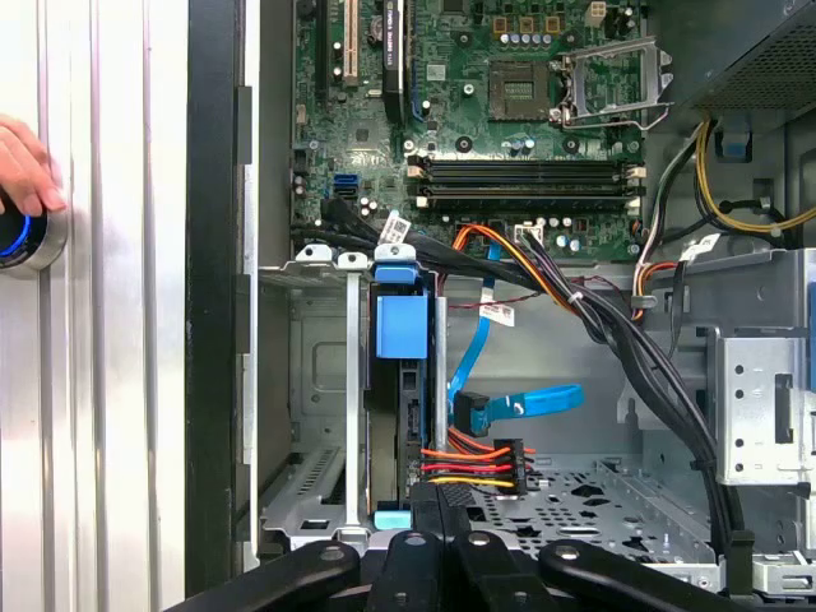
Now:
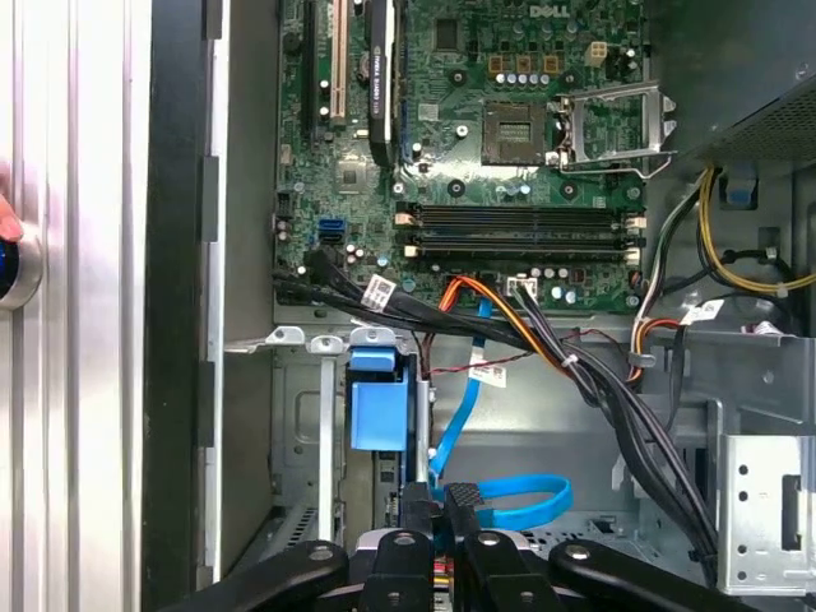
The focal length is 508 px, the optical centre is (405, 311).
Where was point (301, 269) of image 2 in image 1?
[317, 222]
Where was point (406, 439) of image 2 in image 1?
[427, 348]
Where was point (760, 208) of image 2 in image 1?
[754, 160]
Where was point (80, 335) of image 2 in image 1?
[105, 293]
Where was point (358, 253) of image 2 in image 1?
[372, 205]
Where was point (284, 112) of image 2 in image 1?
[299, 74]
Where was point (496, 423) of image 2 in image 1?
[505, 371]
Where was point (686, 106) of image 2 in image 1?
[682, 59]
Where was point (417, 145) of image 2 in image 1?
[426, 103]
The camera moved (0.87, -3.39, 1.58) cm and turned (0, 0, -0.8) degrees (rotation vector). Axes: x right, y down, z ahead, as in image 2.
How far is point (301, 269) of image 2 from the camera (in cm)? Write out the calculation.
Match in image 1: (317, 222)
Lens distortion: small
Corrected for the turn = (317, 222) rotated by (0, 0, 0.8) degrees = (318, 221)
Shift in y = 221 − 269 = -48 px
Pixels from centre = 221 − 311 = -90 px
Depth = (focal length × move down − pixels from centre × move ahead) / shift = (508 × (-3.39) − (-90) × 1.58) / (-48) = (-1722.12 − (-142.2)) / (-48) = -1579.92 / (-48) = 32.9 cm
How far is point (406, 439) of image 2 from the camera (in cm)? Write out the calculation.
Match in image 1: (427, 348)
Lens distortion: small
Corrected for the turn = (427, 348) rotated by (0, 0, 0.8) degrees = (426, 348)
Shift in y = 348 − 439 = -91 px
Pixels from centre = 348 − 311 = 37 px
Depth = (focal length × move down − pixels from centre × move ahead) / shift = (508 × (-3.39) − 37 × 1.58) / (-91) = (-1722.12 − 58.46) / (-91) = -1780.58 / (-91) = 19.6 cm
